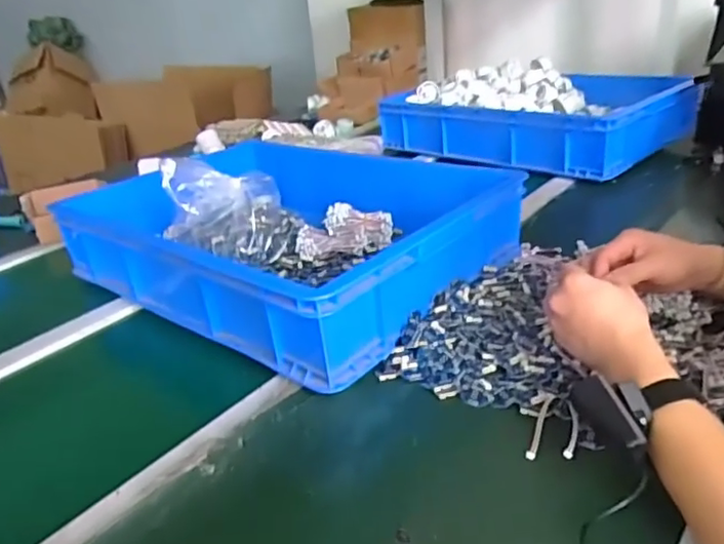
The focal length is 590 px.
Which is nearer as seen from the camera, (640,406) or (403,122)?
(640,406)

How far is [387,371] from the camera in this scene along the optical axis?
2.096 ft

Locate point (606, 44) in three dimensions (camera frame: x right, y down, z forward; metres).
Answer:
(0.698, -0.648, 1.696)

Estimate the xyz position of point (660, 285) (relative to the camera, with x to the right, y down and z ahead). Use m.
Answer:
(0.317, 0.015, 0.631)

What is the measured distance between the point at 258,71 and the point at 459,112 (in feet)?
4.395

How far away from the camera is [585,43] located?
180.7cm

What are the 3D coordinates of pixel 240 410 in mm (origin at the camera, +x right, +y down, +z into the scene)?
(-121, 137, 591)

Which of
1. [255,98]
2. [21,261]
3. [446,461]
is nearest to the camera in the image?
[446,461]

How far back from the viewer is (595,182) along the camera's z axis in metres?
1.095

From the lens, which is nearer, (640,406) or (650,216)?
(640,406)

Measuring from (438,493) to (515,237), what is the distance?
0.427 m

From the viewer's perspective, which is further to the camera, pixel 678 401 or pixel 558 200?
pixel 558 200

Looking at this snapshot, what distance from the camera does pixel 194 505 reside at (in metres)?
0.489

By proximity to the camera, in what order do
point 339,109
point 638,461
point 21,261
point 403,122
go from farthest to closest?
point 339,109 > point 403,122 > point 21,261 > point 638,461

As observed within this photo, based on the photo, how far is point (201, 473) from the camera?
20.47 inches

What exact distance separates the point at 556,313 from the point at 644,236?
0.569 feet

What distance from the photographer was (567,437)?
53.2 cm

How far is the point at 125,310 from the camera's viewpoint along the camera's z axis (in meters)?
0.842

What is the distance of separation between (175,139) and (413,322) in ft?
6.356

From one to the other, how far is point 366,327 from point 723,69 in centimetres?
38.0

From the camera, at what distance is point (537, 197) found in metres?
1.054

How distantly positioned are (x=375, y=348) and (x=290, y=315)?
4.38 inches

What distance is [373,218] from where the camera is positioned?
0.895 meters
